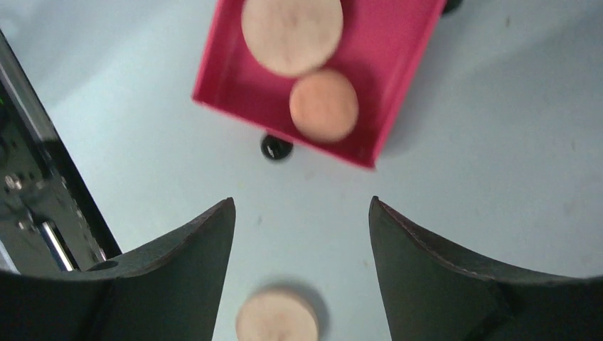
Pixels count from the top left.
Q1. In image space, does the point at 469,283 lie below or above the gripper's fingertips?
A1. below

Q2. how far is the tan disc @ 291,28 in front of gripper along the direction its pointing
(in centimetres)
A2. about 17.0 cm

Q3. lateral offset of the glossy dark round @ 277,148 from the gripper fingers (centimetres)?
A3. 2.1 cm to the left

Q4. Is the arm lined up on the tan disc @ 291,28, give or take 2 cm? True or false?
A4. true

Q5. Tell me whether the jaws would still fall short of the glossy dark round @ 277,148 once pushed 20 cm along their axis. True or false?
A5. false

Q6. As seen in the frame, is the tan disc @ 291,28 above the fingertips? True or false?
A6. true

